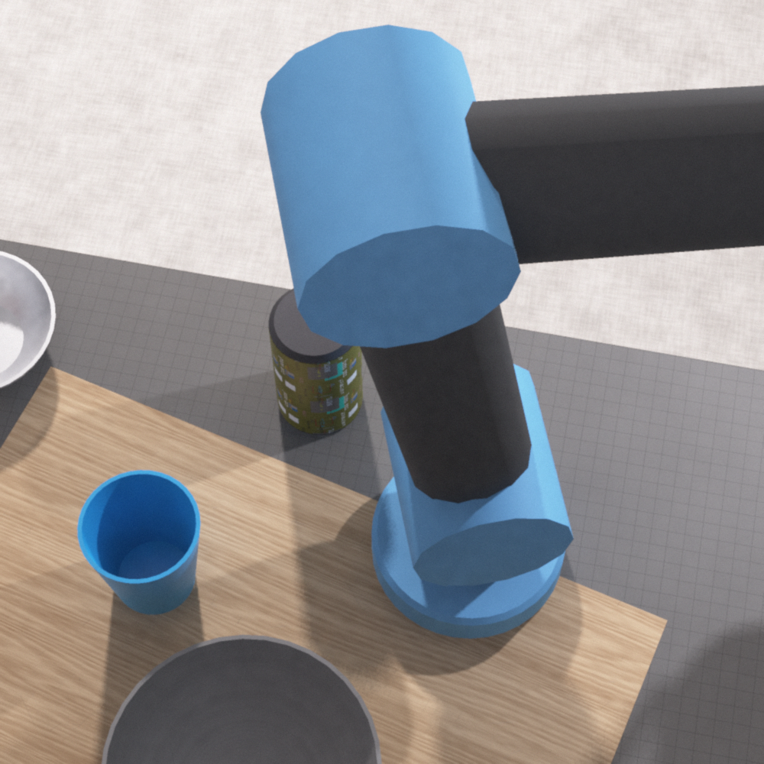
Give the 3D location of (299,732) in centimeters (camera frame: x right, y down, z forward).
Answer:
(-5.7, 24.4, 121.1)

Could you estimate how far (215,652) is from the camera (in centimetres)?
119.4

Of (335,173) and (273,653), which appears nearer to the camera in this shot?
(335,173)

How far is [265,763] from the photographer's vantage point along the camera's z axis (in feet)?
3.96

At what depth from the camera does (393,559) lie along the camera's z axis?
1.24 metres

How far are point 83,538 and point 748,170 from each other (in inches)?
21.94

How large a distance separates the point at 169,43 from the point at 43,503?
149.8 cm

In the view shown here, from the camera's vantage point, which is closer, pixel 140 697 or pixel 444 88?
pixel 444 88

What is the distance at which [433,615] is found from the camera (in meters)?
1.23

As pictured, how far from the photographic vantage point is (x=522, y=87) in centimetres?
262.7

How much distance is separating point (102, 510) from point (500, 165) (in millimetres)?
511

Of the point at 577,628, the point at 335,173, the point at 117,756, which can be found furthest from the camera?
the point at 577,628

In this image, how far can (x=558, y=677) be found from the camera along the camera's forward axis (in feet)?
4.06

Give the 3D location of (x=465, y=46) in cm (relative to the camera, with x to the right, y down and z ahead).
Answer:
(12.8, -51.5, 266.4)

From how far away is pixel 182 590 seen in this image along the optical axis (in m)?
1.24

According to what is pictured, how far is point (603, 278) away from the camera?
2.47 m

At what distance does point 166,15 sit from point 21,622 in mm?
1618
